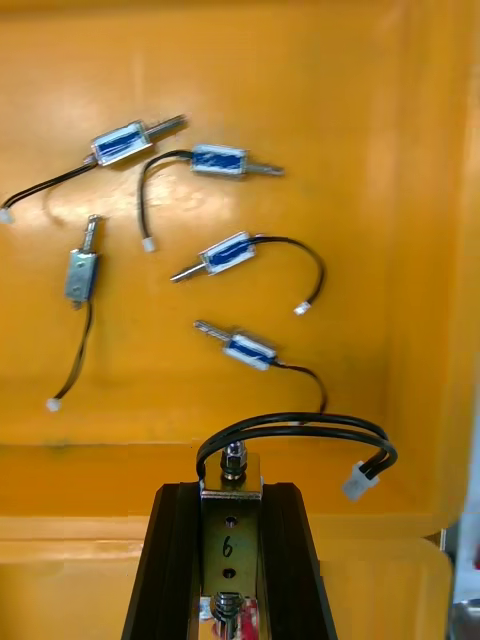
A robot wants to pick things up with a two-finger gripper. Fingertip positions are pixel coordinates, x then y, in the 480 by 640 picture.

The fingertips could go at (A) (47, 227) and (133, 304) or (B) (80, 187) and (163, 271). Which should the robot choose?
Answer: A

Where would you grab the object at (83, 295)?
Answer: [[62, 249], [118, 264]]

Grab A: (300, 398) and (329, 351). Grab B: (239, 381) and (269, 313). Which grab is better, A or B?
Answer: B

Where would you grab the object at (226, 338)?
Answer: [[228, 367], [252, 317]]

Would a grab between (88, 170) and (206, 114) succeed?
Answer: Yes

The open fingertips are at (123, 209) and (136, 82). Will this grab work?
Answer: Yes

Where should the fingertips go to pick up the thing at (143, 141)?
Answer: [[119, 106], [145, 181]]

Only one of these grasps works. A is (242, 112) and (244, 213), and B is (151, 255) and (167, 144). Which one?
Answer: A

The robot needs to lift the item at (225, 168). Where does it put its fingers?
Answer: [[215, 196], [216, 130]]

